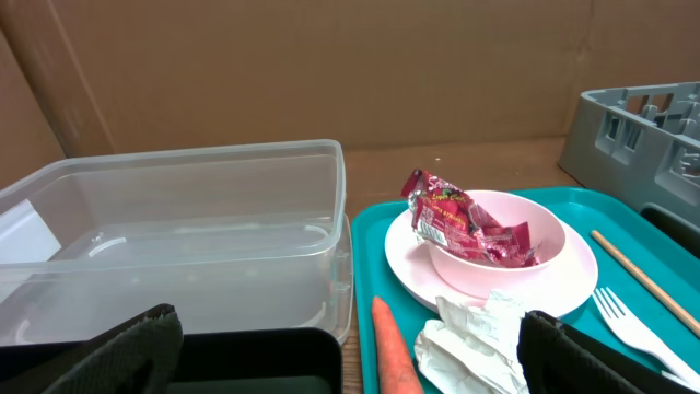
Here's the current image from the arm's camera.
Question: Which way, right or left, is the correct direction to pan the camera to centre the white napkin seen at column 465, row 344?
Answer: Right

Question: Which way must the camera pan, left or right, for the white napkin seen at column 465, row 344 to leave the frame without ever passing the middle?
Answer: Left

